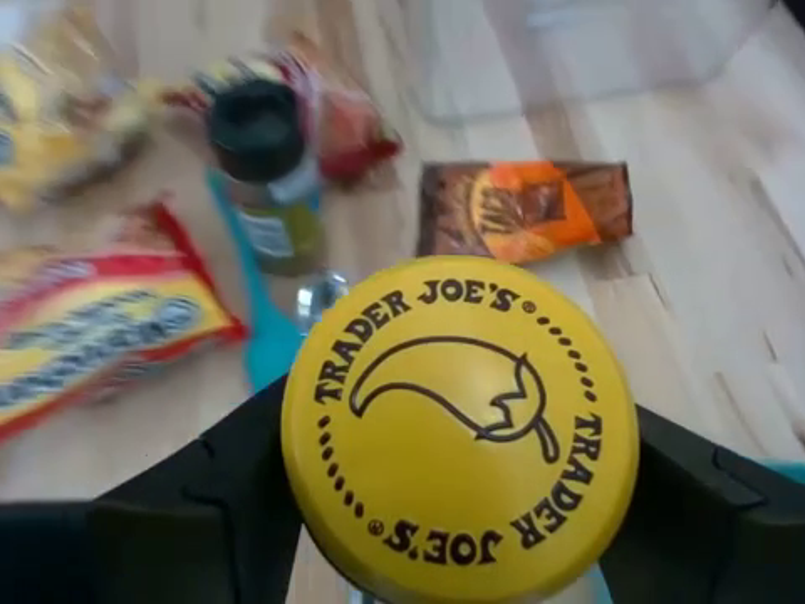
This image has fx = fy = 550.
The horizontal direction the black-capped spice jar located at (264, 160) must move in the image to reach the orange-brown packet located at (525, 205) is right.
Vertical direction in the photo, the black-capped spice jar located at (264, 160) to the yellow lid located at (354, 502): down.
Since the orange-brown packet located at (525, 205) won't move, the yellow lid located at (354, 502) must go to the right in the image to meet it.
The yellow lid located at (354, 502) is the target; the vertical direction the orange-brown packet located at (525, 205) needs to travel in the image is down.
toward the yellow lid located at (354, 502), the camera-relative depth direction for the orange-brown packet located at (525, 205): closer
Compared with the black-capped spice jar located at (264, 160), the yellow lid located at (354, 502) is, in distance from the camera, closer.
